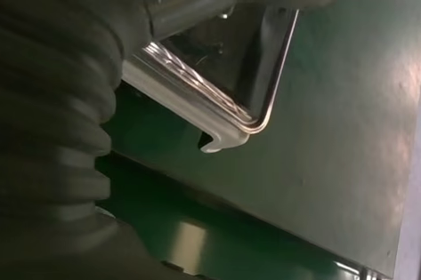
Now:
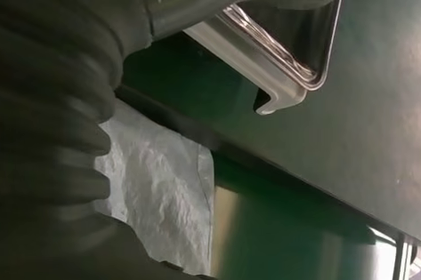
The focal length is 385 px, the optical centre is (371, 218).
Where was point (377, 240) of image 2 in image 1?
[343, 271]
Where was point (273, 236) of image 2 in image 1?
[225, 270]
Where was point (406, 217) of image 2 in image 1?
[367, 250]
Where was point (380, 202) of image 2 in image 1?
[339, 235]
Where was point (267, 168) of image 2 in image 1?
[217, 204]
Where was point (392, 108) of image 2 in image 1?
[354, 142]
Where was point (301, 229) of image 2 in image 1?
[255, 264]
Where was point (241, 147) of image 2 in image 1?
[188, 184]
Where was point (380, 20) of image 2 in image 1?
[343, 58]
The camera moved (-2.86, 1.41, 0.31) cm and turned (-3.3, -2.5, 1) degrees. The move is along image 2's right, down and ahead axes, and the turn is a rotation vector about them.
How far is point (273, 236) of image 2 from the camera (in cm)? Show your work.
Match in image 1: (225, 270)
Lens distortion: small
Without the rotation = (225, 270) rotated by (3.3, 2.5, -1) degrees = (245, 249)
Shift in x = 245 - 273 = -28 px
Pixels from centre = 245 - 371 = -126 px
Depth = (focal length * move right - pixels from centre * move ahead) / shift = (385 * (-2.86) - (-126) * 0.31) / (-28) = (-1101.1 - (-39.06)) / (-28) = -1062.04 / (-28) = 37.9 cm
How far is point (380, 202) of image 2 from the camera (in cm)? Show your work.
Match in image 1: (339, 235)
Lens distortion: small
Without the rotation = (339, 235) rotated by (3.3, 2.5, -1) degrees = (356, 213)
Shift in x = 356 - 380 = -24 px
Pixels from centre = 356 - 371 = -15 px
Depth = (focal length * move right - pixels from centre * move ahead) / shift = (385 * (-2.86) - (-15) * 0.31) / (-24) = (-1101.1 - (-4.65)) / (-24) = -1096.45 / (-24) = 45.7 cm
